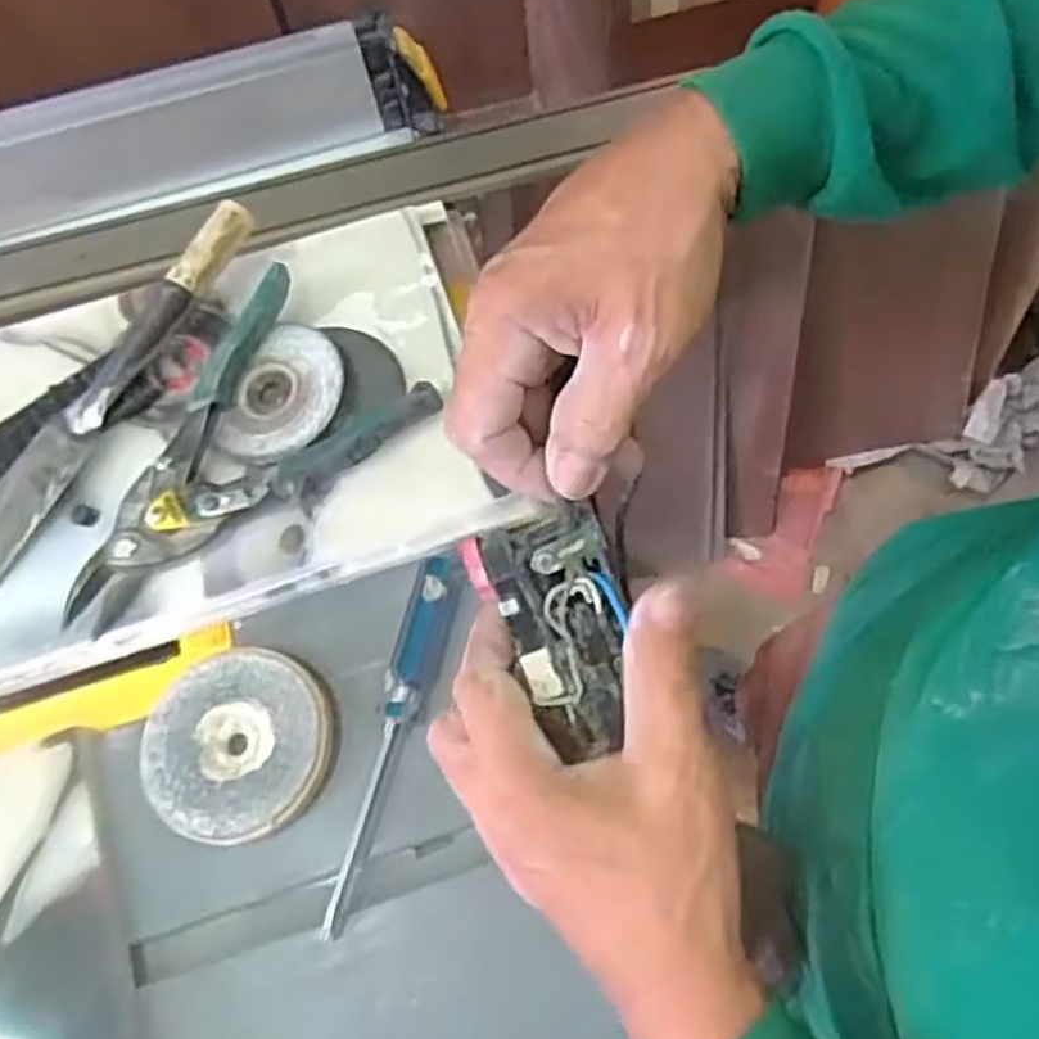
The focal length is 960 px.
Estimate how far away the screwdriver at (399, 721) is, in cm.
53.2
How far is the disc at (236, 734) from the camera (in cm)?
53.1
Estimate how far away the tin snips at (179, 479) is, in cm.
56.1
